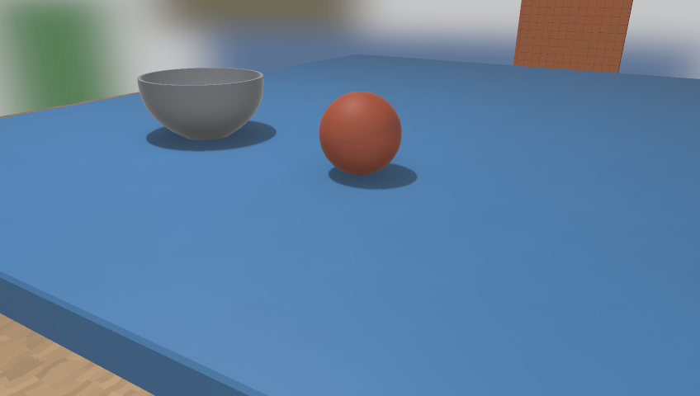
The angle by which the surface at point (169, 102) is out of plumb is 9°.
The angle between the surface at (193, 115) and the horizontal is 66°.
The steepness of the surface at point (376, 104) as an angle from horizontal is 35°.
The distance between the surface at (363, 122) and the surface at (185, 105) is 182 mm.
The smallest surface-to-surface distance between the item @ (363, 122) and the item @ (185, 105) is 103 mm.
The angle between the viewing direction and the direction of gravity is 68°.
